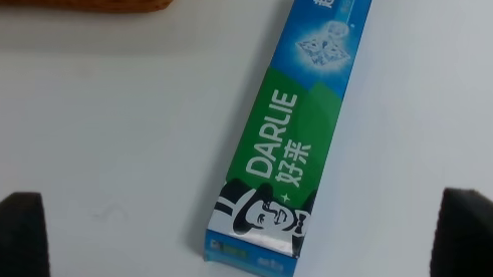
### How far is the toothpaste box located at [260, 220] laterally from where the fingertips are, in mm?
16 millimetres right

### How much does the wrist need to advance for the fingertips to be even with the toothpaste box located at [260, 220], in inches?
7.7 inches

